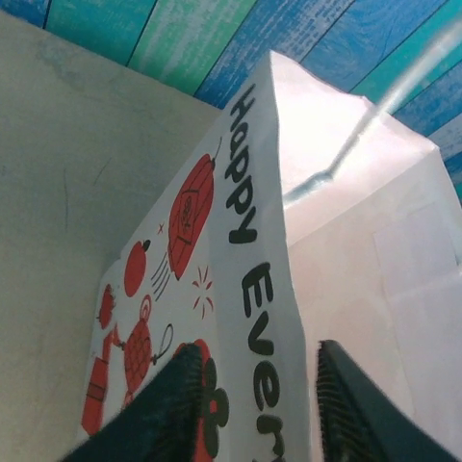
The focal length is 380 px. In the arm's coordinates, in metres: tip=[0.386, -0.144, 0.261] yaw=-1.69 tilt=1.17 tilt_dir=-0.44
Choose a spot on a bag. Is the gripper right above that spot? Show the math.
Bag: pixel (231, 273)
Spot straight below the gripper: (52, 436)
Offset right in the image ≈ 0.006 m
Offset up in the image ≈ 0.037 m
Image right, in the arm's axes = (cos(yaw), sin(yaw)) = (cos(-1.69), sin(-1.69)) = (-0.119, -0.993)
Image up, in the arm's axes = (-sin(yaw), cos(yaw)) = (0.993, -0.119)
Move = offset right * image right + offset up * image up = 0.006 * (-0.119, -0.993) + 0.037 * (0.993, -0.119) = (0.036, -0.010) m
Goal = tip + move = (0.386, -0.144) + (0.036, -0.010) = (0.422, -0.154) m
Distance to move = sqrt(0.036^2 + (-0.010)^2) = 0.037 m
Lined up (within 0.02 m)? 0.037 >= 0.02, so no
